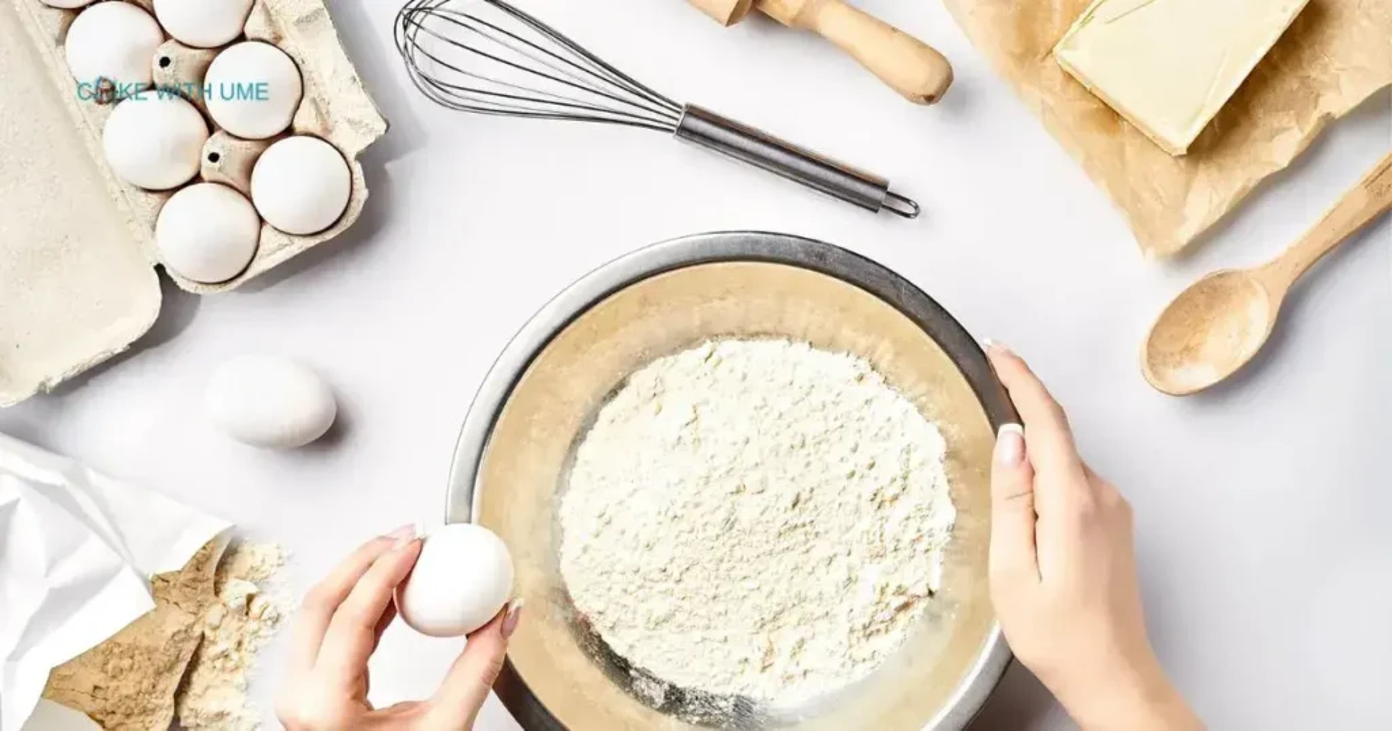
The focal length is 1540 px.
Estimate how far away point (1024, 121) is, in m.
0.690
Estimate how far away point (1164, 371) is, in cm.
67.7
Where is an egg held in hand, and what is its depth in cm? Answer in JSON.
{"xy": [457, 580], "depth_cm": 56.0}
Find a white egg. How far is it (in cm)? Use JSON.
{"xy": [269, 401], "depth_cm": 65.6}
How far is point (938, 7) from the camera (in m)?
0.688
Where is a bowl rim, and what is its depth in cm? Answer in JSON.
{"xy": [700, 257], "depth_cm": 61.1}
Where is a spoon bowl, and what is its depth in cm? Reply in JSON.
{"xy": [1209, 332], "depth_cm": 68.0}
